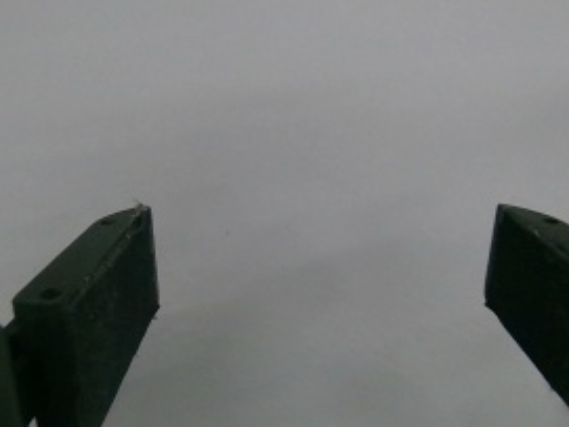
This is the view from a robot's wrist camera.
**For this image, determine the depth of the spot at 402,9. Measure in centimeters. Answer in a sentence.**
Relative to the camera, the spot at 402,9 sits at a depth of 21.6 cm.

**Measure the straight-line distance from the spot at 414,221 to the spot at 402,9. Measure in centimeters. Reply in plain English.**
Straight-line distance, the spot at 414,221 to the spot at 402,9: 11.7 cm.

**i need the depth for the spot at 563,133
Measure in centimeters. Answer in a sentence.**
The camera is separated from the spot at 563,133 by 18.6 cm.

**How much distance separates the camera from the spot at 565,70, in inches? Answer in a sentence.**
The camera is separated from the spot at 565,70 by 8.1 in.

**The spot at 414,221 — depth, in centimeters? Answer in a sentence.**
The range from the camera to the spot at 414,221 is 15.7 cm.

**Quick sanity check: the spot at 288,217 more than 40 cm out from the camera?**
no

